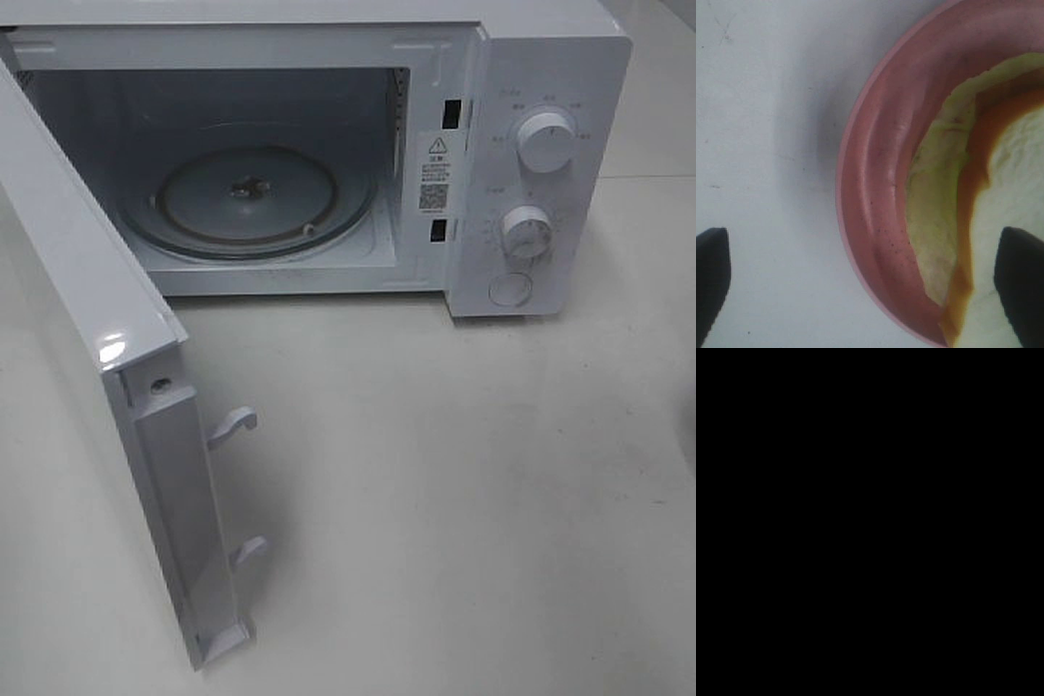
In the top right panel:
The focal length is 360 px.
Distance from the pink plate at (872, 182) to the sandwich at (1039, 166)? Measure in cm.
8.7 centimetres

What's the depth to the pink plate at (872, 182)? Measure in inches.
8.3 inches

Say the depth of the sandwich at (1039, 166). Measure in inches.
6.8 inches

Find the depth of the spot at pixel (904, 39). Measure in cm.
17.4 centimetres

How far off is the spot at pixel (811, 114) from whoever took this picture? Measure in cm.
19.7 centimetres

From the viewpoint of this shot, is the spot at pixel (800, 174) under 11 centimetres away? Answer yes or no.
No

